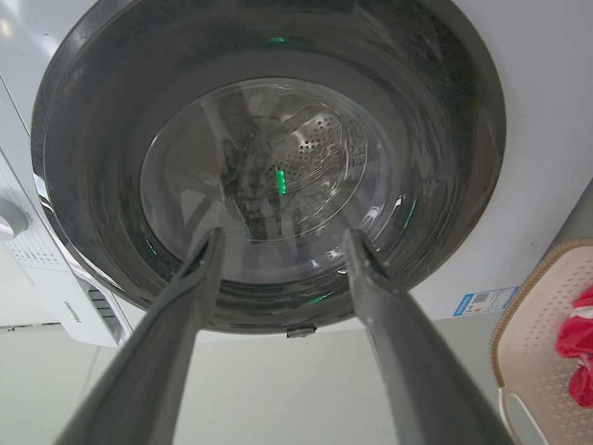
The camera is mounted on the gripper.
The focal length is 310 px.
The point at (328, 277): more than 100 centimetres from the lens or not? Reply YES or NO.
NO.
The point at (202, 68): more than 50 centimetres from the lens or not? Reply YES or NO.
NO.
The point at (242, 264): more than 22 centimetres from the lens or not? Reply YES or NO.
YES.
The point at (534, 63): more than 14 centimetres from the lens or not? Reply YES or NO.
YES.
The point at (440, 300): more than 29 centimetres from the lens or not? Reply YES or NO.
YES.
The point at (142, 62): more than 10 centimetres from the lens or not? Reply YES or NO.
YES.
